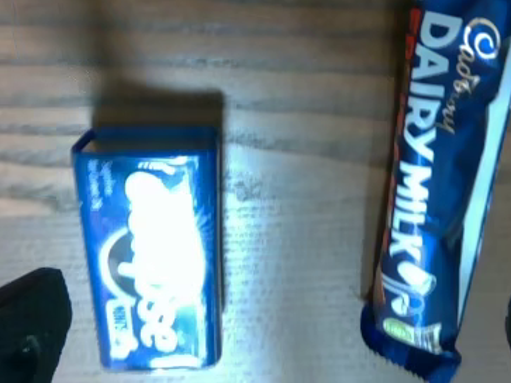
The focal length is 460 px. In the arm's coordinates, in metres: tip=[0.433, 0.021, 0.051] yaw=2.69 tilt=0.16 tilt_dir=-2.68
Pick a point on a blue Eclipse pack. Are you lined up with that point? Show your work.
Blue Eclipse pack: pixel (145, 166)
Spot straight below the gripper: (264, 177)
Offset right in the image ~ -0.032 m
Offset up in the image ~ 0.014 m
Image right, in the arm's axes = (cos(yaw), sin(yaw)) = (cos(2.69), sin(2.69)) = (-0.900, 0.436)
Image up, in the arm's axes = (-sin(yaw), cos(yaw)) = (-0.436, -0.900)
Move = offset right * image right + offset up * image up = -0.032 * (-0.900, 0.436) + 0.014 * (-0.436, -0.900) = (0.023, -0.027) m
New position = tip + move = (0.433, 0.021) + (0.023, -0.027) = (0.456, -0.006) m
Length of the move = sqrt(0.023**2 + (-0.027)**2) = 0.035 m
Lined up (within 0.02 m)? 0.035 >= 0.02, so no
